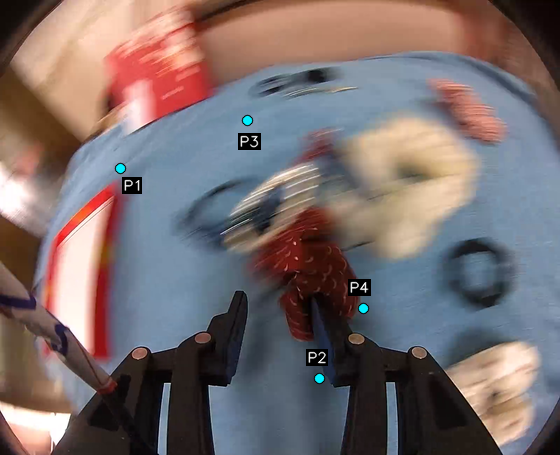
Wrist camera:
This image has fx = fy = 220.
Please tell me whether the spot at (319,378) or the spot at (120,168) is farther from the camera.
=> Looks like the spot at (120,168).
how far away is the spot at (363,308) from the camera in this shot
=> Approximately 12 cm.
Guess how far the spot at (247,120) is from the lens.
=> The spot at (247,120) sits about 24 cm away.
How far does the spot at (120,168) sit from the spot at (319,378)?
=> They're about 42 cm apart.
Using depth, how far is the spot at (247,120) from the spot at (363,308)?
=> roughly 24 cm
